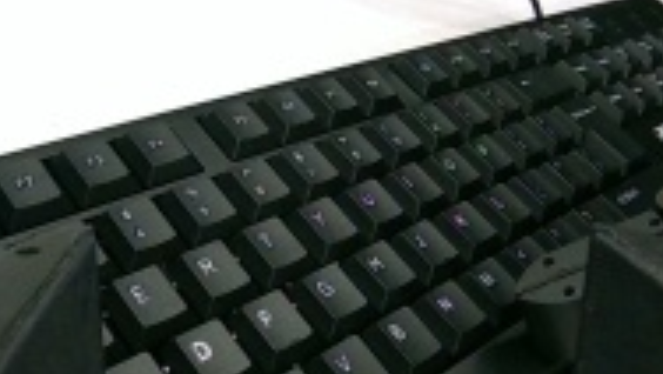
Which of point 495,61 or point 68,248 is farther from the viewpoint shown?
point 495,61

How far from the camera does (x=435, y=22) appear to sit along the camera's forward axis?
1.173 feet

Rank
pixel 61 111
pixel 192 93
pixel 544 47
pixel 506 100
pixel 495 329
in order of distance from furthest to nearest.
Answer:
1. pixel 544 47
2. pixel 506 100
3. pixel 192 93
4. pixel 61 111
5. pixel 495 329

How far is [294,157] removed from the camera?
220 millimetres

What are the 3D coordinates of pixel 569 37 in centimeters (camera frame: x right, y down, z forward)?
(10.3, -6.5, 34.3)

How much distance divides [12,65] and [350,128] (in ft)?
0.36

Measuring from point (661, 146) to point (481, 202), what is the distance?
11.0 centimetres

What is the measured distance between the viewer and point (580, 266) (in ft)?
0.66

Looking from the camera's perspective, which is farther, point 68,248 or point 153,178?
point 153,178

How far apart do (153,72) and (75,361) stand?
187 millimetres

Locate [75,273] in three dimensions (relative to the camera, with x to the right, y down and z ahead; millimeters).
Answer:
(-30, 10, 87)

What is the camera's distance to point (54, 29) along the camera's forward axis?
26.2 centimetres

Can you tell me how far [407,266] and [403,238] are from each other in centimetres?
1.1

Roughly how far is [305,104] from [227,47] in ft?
0.21

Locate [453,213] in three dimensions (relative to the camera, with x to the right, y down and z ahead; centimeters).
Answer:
(3.5, 0.8, 22.9)

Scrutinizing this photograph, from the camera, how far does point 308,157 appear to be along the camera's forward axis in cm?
22.2

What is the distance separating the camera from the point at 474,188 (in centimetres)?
24.5

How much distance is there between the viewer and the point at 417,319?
7.66 inches

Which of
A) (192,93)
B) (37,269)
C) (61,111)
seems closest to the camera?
(37,269)

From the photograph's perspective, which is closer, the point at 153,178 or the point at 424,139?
the point at 153,178

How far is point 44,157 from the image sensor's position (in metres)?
0.19

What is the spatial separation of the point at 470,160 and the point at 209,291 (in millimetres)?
109

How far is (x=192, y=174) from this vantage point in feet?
0.68
